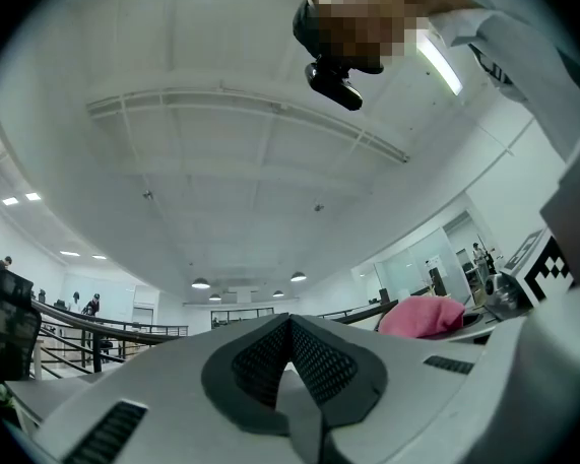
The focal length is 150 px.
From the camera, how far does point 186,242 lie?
4178 mm

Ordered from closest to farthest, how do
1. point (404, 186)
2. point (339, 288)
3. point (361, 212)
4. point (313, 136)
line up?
point (313, 136), point (404, 186), point (361, 212), point (339, 288)

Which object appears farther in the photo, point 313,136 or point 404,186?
point 404,186

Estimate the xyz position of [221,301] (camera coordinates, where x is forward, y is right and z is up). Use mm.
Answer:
(6335, -3130, -3145)

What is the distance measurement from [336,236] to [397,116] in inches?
135.06

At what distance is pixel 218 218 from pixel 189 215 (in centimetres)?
73.0

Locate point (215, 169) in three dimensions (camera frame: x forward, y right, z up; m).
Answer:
(2.458, -1.301, 1.111)

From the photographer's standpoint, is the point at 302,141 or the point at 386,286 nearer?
the point at 302,141

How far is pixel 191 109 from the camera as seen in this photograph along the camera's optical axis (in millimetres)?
1588

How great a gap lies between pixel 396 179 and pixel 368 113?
1.620 meters

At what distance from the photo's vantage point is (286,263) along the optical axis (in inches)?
248.62

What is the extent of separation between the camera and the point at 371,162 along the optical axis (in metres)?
2.803

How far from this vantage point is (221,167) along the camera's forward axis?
2479 mm

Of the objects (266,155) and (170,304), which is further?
(170,304)

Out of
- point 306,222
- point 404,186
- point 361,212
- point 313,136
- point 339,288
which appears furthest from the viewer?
point 339,288

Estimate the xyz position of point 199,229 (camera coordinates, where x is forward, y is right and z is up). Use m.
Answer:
(3.868, -2.471, 0.067)

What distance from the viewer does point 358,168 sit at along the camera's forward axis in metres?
2.901

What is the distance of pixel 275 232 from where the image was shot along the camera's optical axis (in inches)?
177.18

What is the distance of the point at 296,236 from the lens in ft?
15.877

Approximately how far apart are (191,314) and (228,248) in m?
4.099

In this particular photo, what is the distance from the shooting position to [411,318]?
4.71 inches

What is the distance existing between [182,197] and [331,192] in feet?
10.952

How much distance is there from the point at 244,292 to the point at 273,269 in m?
1.652
